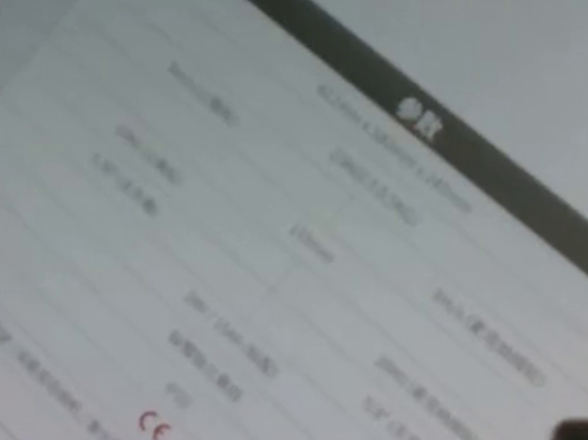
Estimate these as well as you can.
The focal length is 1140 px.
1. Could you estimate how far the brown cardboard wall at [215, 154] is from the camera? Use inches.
Can't see any brown cardboard wall
2. Work out how far the page at [267, 193] is from the camera's viewpoint. Use inches.
Around 8.8 in
3. What's the distance from my viewpoint to the spot at [233, 231]? Use inches.
Around 8.9 in
4. What's the depth to the spot at [86, 386]? Use inches.
Around 9.0 in
